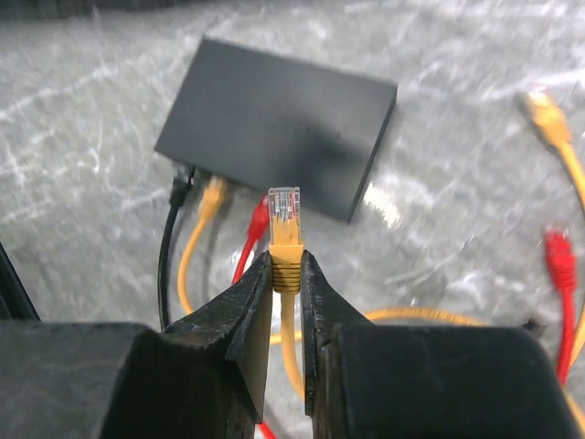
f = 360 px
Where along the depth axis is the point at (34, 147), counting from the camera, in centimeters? Roughly 33.7 cm from the viewpoint.
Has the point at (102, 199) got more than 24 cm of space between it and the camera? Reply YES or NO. YES
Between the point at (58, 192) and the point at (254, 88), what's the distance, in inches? Just about 8.1 in.
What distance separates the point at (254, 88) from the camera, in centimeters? Approximately 26.4 cm.
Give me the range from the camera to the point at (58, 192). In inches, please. Close to 12.7 in.
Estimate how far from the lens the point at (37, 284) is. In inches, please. It's about 12.4 in away.
